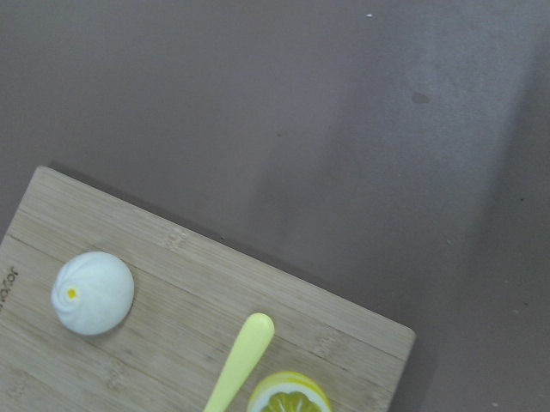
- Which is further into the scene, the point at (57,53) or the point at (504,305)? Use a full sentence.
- In terms of distance to the camera, between the point at (57,53) and the point at (504,305) the larger belongs to the point at (57,53).
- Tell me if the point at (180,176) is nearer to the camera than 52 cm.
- Yes
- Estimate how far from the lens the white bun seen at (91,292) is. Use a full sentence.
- The depth of the white bun seen at (91,292) is 27.7 cm.
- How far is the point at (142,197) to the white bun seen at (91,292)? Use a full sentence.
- The straight-line distance between the point at (142,197) and the white bun seen at (91,292) is 9.1 cm.
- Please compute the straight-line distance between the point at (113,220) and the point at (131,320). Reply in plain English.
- Straight-line distance, the point at (113,220) to the point at (131,320): 8.0 cm.
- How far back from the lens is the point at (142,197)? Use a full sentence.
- By my estimate, the point at (142,197) is 33.6 cm from the camera.
